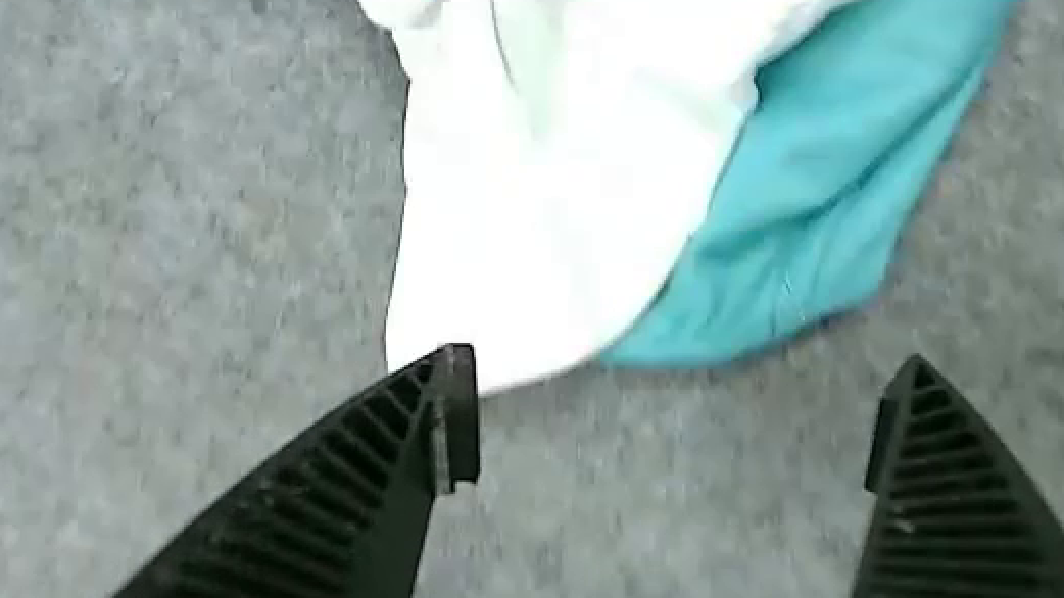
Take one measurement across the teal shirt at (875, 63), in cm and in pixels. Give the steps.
Real size ~ 3.9 cm
Opposite edges: (815, 30), (962, 113)
Size in the image = sqrt((962 - 815)**2 + (113 - 30)**2) = 169 px
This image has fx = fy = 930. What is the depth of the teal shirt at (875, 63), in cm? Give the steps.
Distance = focal length * real size / size in the image = 930 * 3.9 / 169 = 21.5 cm
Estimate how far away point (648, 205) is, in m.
0.215
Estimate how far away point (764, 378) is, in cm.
22.9
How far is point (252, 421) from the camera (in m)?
0.238
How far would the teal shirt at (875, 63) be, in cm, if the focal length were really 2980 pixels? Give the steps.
Distance = focal length * real size / size in the image = 2980 * 3.9 / 169 = 68.8 cm
